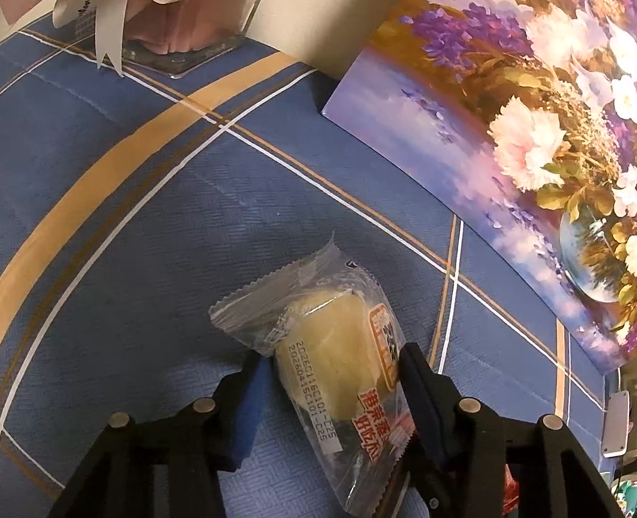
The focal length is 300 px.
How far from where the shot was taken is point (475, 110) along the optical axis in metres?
0.186

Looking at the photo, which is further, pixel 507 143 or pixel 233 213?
pixel 507 143

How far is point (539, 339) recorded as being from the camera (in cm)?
23.5

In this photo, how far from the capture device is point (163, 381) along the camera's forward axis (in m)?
0.107

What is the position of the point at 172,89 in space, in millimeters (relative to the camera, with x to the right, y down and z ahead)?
(-113, -131, 181)

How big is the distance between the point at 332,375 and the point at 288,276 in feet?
0.130

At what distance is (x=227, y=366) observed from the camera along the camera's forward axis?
0.400 feet

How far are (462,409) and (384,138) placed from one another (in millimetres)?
216

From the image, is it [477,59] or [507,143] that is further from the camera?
[507,143]

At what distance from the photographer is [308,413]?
3.71 inches

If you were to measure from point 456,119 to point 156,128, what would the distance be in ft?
0.718

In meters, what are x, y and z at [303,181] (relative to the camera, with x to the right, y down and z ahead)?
(-0.010, -0.051, 0.189)

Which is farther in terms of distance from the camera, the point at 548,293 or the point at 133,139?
the point at 548,293

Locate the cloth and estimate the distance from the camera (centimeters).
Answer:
(118, 241), 12.3 centimeters

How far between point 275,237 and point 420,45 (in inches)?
6.97

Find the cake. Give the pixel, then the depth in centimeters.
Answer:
(329, 361), 9.6 centimeters

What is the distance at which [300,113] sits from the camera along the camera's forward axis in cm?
22.2

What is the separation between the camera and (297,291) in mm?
105

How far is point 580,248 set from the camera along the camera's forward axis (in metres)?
0.213
